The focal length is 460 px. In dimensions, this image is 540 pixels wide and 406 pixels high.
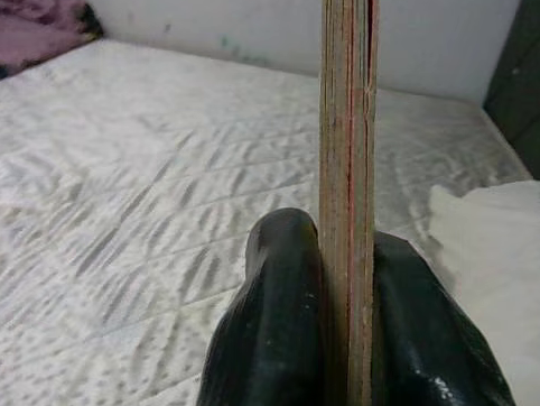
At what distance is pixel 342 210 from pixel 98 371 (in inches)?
19.77

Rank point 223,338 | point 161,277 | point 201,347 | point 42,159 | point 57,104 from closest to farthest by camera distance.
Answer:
point 223,338, point 201,347, point 161,277, point 42,159, point 57,104

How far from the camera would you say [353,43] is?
8.0 centimetres

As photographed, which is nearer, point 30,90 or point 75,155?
point 75,155

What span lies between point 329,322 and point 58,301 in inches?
22.94

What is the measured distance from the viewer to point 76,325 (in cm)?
54.9

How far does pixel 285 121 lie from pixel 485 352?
109.4cm

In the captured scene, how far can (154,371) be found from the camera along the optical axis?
19.93 inches

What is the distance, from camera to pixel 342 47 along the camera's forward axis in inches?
3.27

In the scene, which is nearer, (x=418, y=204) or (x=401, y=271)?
(x=401, y=271)

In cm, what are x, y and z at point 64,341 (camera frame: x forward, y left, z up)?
(53.0, 23.2, -15.7)

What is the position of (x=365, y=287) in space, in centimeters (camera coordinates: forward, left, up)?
(6.9, -1.5, -1.3)

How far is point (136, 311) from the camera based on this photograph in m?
0.577

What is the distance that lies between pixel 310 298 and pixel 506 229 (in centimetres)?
60.8

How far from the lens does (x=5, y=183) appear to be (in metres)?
0.789

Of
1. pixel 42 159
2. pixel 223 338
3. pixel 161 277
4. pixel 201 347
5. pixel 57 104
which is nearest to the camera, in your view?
pixel 223 338

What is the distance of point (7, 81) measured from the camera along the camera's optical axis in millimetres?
1145

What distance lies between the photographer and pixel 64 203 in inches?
29.68

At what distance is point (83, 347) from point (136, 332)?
0.057 metres

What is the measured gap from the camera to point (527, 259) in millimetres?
524

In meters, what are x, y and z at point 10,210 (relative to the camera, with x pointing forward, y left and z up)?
(0.728, 0.397, -0.011)

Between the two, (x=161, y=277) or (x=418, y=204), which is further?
(x=418, y=204)

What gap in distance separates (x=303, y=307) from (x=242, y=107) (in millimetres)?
1153
